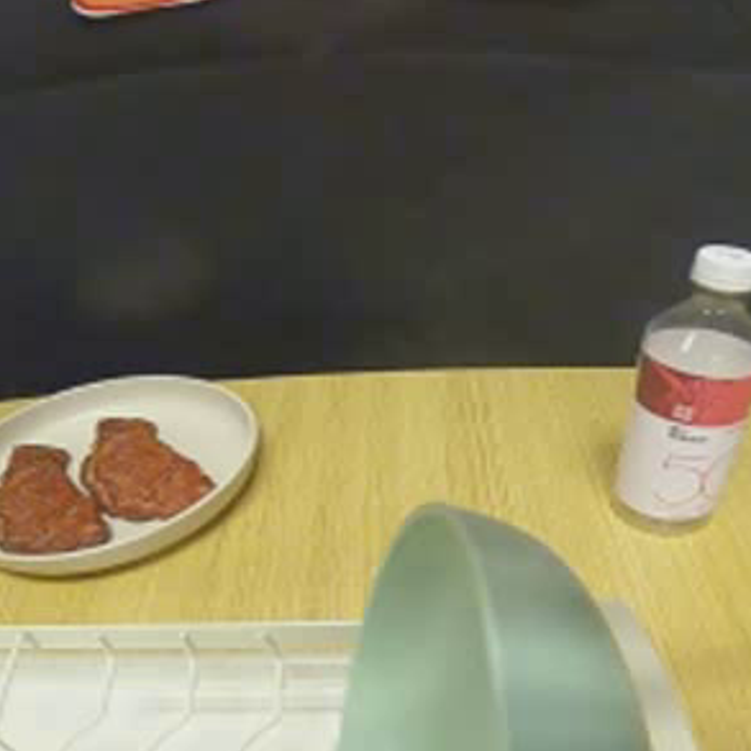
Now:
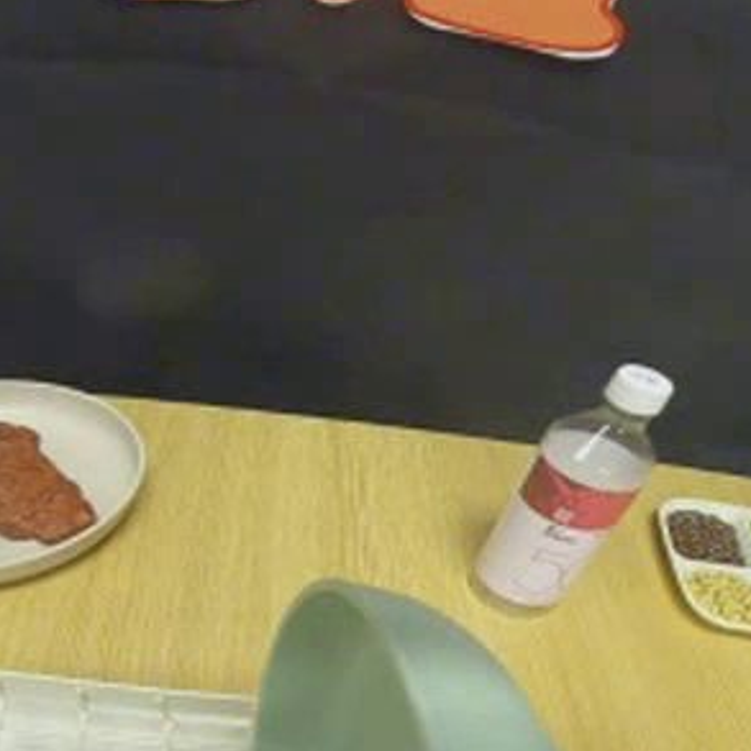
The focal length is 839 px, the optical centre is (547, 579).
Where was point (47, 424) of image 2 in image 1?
[160, 412]
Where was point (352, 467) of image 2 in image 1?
[475, 413]
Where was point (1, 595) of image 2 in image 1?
[129, 575]
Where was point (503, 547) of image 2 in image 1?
[635, 460]
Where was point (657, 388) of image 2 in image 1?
[744, 263]
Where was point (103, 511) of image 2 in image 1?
[220, 481]
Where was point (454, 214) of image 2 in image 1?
[515, 144]
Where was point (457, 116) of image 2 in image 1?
[485, 50]
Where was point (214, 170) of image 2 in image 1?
[264, 150]
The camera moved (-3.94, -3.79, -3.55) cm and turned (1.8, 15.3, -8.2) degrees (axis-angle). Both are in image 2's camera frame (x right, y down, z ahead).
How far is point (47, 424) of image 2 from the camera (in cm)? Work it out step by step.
In image 1: (160, 412)
Lens distortion: too large to triangulate
Estimated depth ~ 44.5 cm
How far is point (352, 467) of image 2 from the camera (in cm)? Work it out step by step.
In image 1: (475, 413)
Lens distortion: too large to triangulate
Estimated depth ~ 55.1 cm
